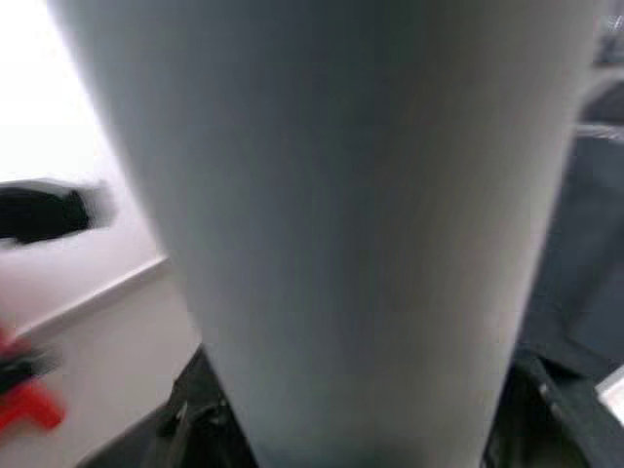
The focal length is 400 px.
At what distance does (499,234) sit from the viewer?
0.054m

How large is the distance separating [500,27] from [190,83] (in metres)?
0.036

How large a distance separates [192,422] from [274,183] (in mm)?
43

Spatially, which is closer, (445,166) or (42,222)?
(445,166)

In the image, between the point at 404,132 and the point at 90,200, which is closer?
the point at 404,132

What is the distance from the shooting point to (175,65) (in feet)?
0.150

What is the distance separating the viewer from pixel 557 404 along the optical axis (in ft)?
0.202

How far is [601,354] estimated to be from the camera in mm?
245

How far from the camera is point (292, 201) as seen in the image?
43mm

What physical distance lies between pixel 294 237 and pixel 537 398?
49 mm

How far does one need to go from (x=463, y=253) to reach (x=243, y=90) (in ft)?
0.109

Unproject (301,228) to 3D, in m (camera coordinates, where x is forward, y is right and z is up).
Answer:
(0.046, -0.001, 0.000)

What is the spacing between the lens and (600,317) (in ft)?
0.874

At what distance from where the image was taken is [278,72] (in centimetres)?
4.0

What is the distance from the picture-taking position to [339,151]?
0.041 metres

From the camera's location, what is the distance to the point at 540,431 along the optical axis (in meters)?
0.063

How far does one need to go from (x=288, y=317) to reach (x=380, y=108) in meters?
0.029

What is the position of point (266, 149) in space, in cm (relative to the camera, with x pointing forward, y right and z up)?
(4.2, -0.5, 0.9)

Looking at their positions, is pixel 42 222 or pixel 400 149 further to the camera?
pixel 42 222

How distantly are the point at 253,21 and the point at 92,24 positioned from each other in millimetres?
21

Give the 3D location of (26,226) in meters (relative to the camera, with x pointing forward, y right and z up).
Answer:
(0.160, -0.113, 0.002)
